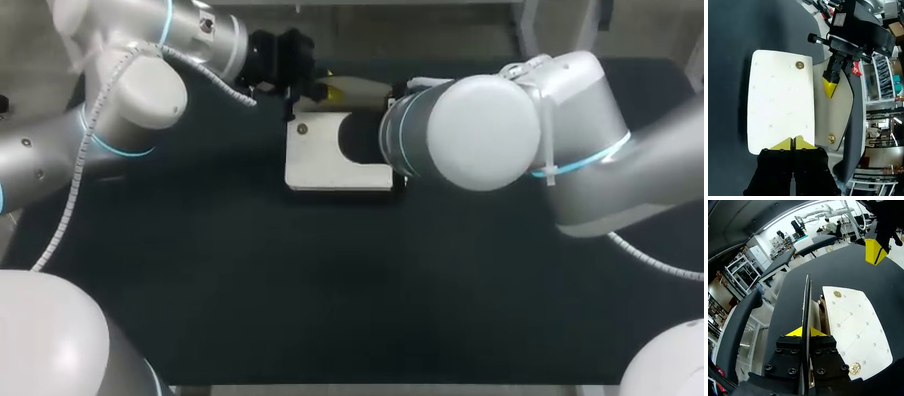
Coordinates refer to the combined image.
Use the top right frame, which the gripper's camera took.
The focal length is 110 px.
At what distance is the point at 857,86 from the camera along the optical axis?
1.269m

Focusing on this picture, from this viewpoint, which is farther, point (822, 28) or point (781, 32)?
point (822, 28)

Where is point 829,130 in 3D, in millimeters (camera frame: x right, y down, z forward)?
(47, 65, 220)

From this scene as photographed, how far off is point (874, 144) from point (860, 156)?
350.1 cm

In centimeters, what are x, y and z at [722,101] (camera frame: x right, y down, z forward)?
(-15.8, 0.7, 17.5)

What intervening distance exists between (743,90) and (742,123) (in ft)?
0.230

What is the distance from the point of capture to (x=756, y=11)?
245mm

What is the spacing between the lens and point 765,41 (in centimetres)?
27.3

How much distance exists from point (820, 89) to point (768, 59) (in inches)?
5.01

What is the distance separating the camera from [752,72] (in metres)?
0.185

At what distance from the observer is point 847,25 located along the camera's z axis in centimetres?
13.8

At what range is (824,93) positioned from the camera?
24.1 cm

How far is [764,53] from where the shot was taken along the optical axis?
199mm

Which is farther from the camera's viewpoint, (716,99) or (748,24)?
(748,24)

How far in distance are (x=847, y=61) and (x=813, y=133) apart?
0.153 m

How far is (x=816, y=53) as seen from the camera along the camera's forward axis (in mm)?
504

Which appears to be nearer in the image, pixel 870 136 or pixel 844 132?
pixel 844 132

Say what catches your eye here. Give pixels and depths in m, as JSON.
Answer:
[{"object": "gold snap", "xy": [800, 65], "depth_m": 0.226}]
